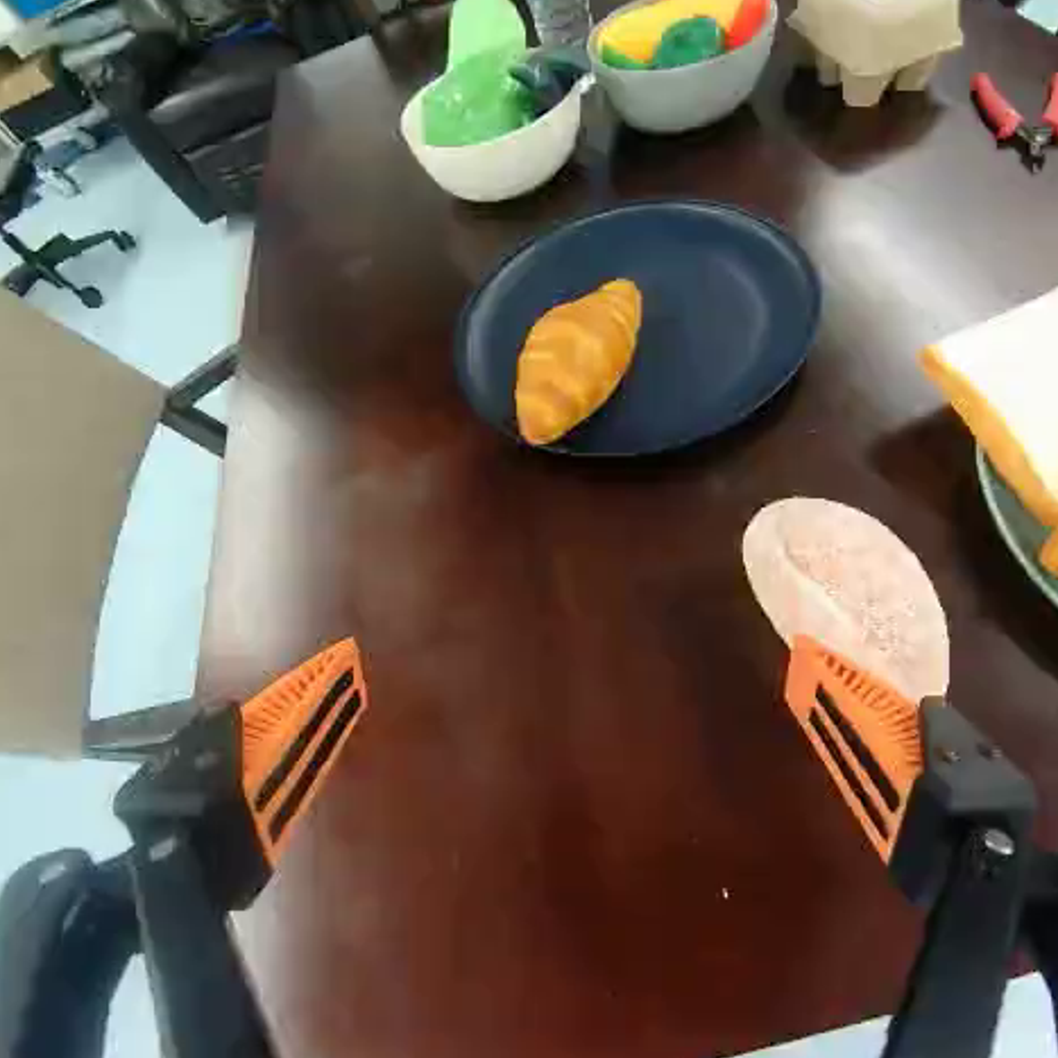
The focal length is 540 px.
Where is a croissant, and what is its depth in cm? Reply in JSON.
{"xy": [576, 359], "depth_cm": 32.8}
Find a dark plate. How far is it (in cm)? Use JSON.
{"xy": [739, 331], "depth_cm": 37.1}
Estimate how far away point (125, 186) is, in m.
2.538
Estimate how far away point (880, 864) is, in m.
0.221
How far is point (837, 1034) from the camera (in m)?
0.199
